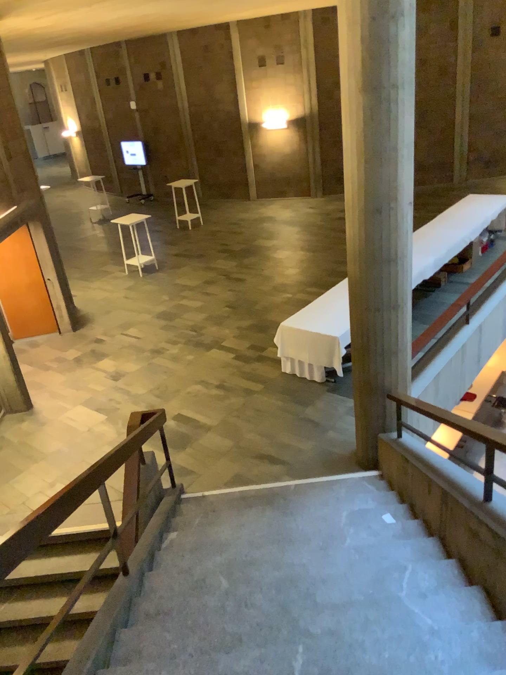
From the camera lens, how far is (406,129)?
4105mm

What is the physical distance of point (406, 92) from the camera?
400cm

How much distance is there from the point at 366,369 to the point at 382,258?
1024mm

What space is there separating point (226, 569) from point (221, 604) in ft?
1.34

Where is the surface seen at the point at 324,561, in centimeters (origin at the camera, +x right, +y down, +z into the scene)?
(45, 143, 344)

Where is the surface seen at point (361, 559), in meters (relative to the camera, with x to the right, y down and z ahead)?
(0.67, 1.41, 3.44)

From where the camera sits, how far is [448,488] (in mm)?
3318

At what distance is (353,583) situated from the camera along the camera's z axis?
3131mm

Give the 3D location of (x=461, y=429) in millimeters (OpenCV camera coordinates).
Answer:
(1190, 566, 3162)

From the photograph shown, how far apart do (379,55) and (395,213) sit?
1.13 metres

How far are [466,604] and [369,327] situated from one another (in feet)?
7.91

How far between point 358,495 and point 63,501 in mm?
2871

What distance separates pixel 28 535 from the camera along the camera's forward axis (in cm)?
209

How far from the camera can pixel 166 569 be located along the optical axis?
3.63 m

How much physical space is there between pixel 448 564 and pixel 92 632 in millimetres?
2000

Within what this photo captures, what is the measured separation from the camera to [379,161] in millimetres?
4168

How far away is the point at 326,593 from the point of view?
303 centimetres

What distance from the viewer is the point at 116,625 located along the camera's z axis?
9.91 ft
